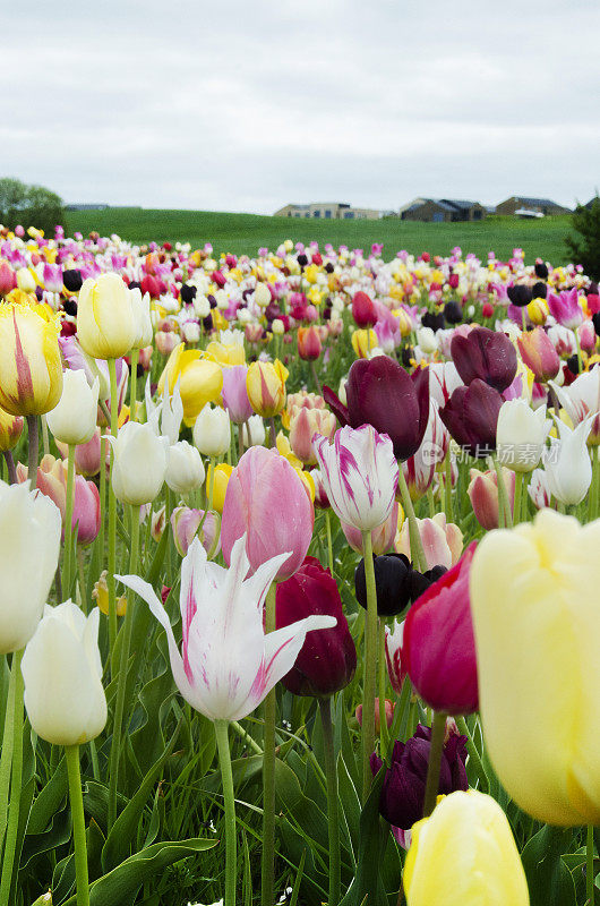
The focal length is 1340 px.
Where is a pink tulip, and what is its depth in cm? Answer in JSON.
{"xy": [443, 643], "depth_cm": 56.8}
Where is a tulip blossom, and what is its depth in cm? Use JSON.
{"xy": [228, 632], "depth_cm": 57.4}
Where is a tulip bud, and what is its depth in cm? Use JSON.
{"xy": [319, 644], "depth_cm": 68.5}
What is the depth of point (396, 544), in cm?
90.8
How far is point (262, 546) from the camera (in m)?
0.671
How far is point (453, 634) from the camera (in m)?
0.565
